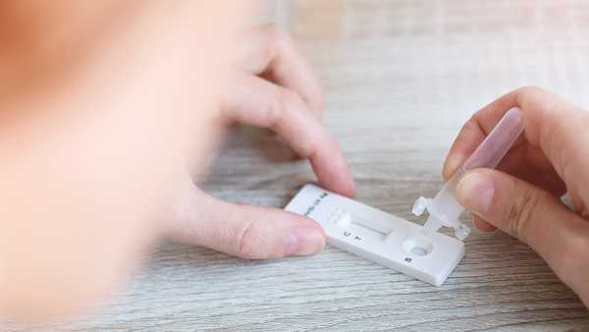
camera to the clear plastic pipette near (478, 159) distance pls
The camera is 454 millimeters from the clear plastic pipette near (478, 159).
